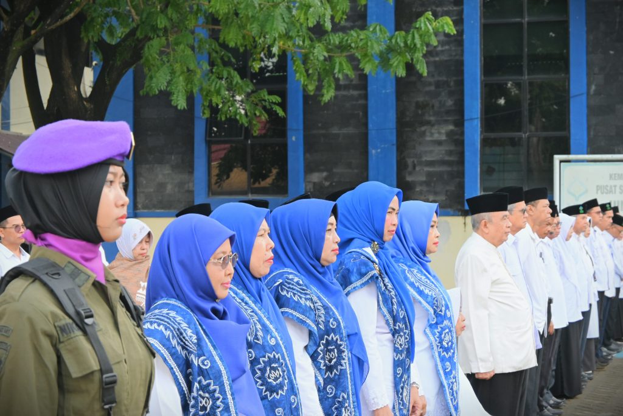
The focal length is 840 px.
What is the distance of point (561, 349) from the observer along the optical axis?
9.45m

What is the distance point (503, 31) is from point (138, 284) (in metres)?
8.57

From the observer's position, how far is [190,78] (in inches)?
348

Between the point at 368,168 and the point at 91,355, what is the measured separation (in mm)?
10987

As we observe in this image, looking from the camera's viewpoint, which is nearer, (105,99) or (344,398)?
(344,398)

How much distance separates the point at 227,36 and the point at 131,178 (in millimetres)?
5480

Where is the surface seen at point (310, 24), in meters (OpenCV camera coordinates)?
(-0.01, -1.76, 8.03)

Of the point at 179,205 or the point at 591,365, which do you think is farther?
the point at 179,205

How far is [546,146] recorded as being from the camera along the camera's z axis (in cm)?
1302

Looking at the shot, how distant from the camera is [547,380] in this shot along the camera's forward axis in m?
8.49

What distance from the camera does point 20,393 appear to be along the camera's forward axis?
210 cm

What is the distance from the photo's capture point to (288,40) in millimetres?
8727

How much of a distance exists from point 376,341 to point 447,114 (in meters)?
8.59

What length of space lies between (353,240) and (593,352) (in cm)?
696

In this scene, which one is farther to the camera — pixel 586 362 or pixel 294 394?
pixel 586 362

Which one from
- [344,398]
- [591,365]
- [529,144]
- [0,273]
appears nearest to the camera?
[344,398]

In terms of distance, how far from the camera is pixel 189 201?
13.5 m

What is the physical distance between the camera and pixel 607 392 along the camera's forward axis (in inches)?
370

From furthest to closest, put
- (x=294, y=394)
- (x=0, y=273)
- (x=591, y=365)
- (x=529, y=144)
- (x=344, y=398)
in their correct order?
(x=529, y=144), (x=591, y=365), (x=0, y=273), (x=344, y=398), (x=294, y=394)

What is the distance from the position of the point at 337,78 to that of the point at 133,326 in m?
11.1

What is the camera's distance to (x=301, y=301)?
400cm

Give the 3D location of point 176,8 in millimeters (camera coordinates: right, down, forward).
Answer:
(-1340, -1984, 8305)

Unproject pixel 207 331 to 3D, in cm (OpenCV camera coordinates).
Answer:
(-38, 45, 304)
